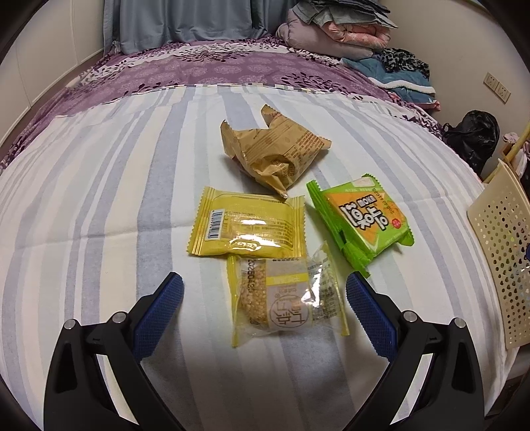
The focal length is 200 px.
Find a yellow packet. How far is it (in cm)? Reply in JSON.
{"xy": [240, 223], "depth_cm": 13.2}
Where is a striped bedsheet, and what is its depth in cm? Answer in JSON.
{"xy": [100, 201], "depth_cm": 14.1}
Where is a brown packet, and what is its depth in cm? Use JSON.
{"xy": [275, 154], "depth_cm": 14.5}
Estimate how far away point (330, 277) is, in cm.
10.8
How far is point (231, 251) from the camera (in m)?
0.124
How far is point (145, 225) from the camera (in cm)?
13.3
